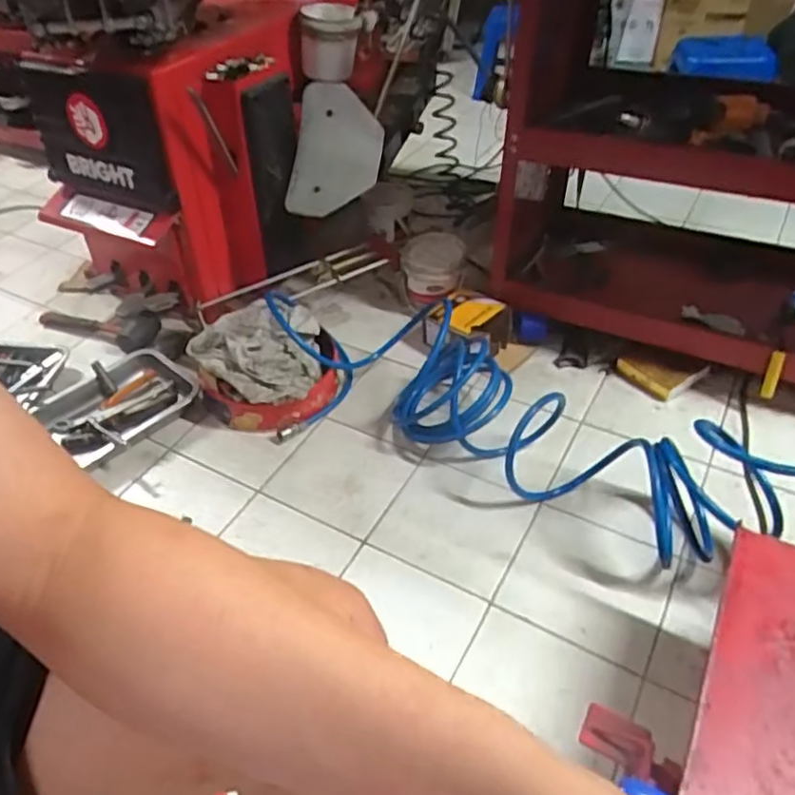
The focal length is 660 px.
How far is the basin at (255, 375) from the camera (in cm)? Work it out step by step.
Edges: (188, 356), (338, 356)
Real span ≈ 27.6 cm
Span in the image = 338 - 188 = 150 px
Distance from the camera = focal length × real span / span in the image = 660 × 27.6 / 150 = 121.4 cm
